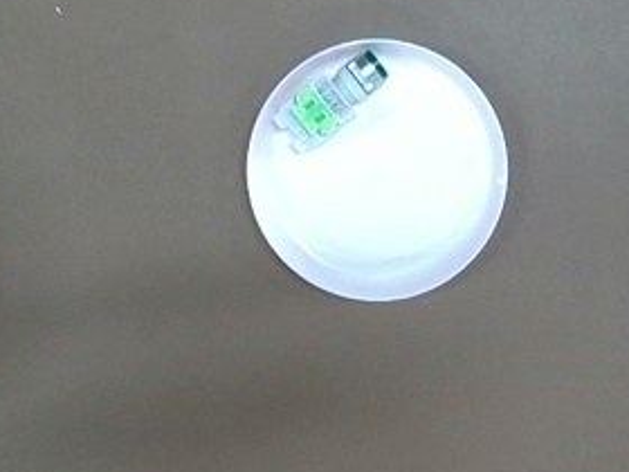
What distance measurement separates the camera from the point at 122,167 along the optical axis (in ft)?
2.135

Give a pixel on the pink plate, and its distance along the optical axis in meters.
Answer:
(378,171), 0.631 meters

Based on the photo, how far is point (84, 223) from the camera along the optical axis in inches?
25.92

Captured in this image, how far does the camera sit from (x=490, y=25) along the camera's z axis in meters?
0.613

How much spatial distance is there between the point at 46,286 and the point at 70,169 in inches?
3.55

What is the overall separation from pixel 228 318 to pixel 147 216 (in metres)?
0.095

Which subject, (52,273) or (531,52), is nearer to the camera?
(531,52)

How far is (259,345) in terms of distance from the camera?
0.656 m

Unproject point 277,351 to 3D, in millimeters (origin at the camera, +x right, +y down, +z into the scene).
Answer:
(-27, 87, 656)

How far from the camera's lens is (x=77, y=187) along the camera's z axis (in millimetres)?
656

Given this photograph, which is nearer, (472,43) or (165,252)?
(472,43)

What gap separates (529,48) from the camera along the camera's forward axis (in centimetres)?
61.2

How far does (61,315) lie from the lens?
0.668 m

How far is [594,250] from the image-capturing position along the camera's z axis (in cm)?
62.3

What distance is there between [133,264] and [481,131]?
0.898ft

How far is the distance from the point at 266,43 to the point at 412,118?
0.384 ft

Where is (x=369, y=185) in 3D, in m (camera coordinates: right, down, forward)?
(0.041, -0.036, 0.632)

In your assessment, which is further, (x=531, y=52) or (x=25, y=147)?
(x=25, y=147)
